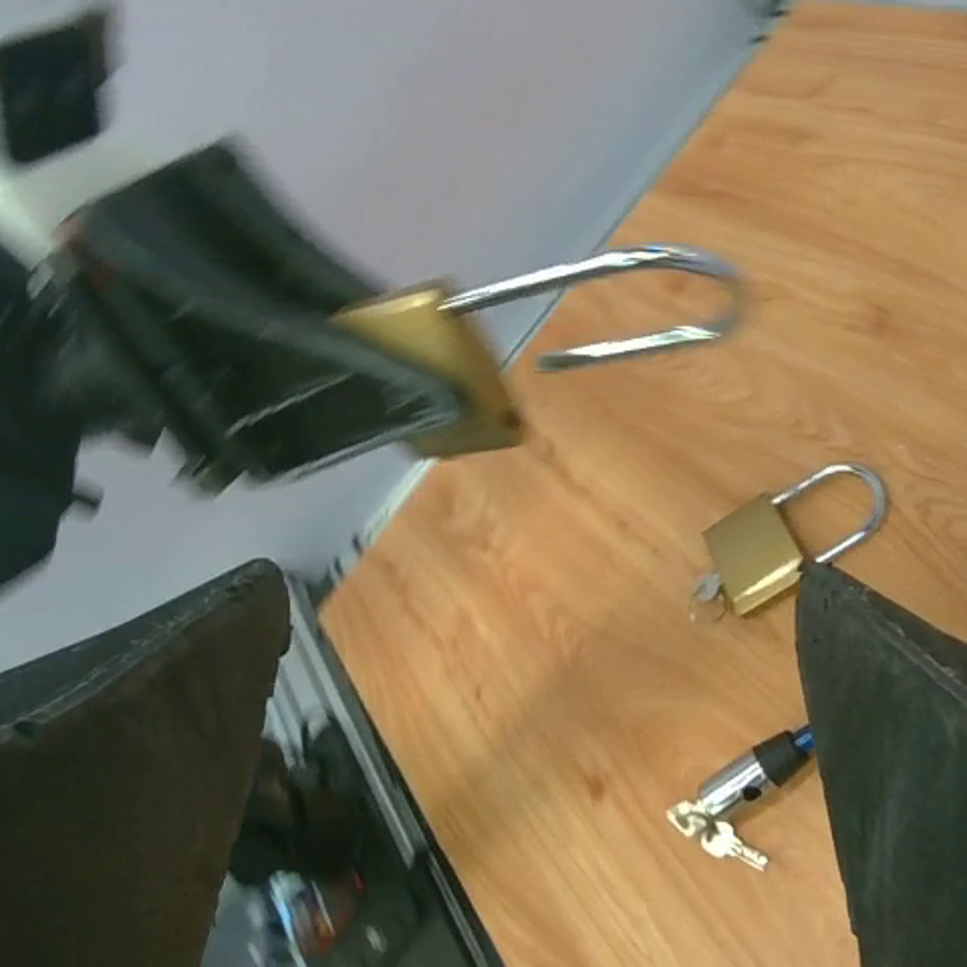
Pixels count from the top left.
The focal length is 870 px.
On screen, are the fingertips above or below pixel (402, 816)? The fingertips appear above pixel (402, 816) in the picture.
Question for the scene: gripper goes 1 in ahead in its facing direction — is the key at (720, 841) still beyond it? yes
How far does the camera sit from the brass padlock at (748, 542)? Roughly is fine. The brass padlock at (748, 542) sits about 21 in away.
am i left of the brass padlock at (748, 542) yes
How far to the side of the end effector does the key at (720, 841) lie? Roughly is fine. My estimate is 4 in to the right.
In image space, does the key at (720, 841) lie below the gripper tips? Yes.
